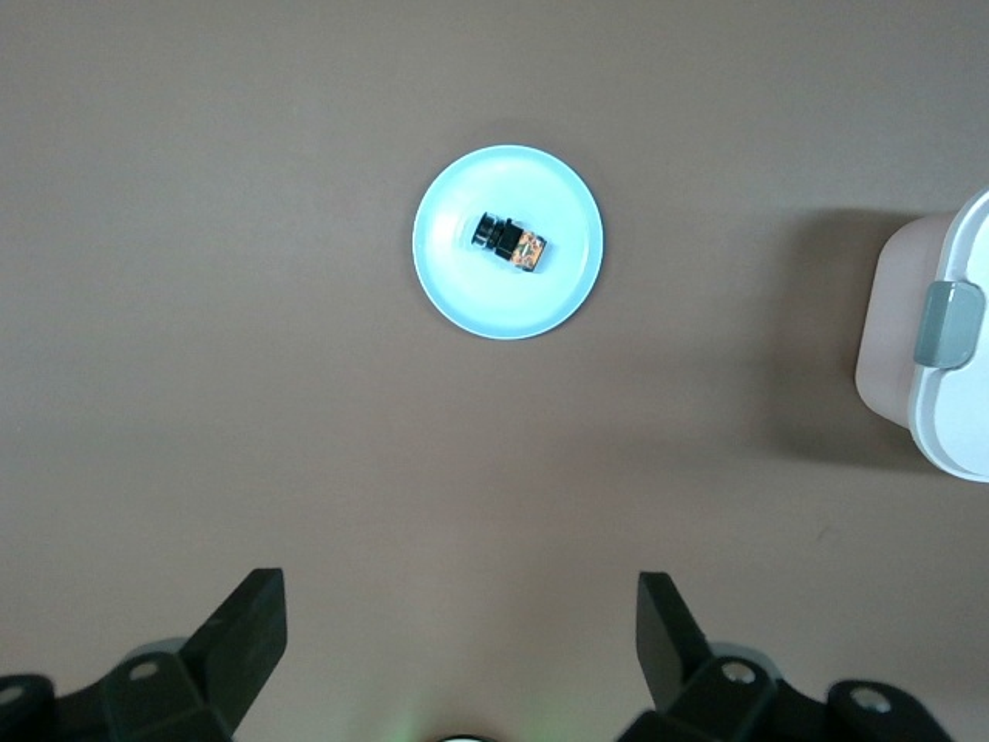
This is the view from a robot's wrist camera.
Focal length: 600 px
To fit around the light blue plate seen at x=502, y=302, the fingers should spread 18.4 cm.
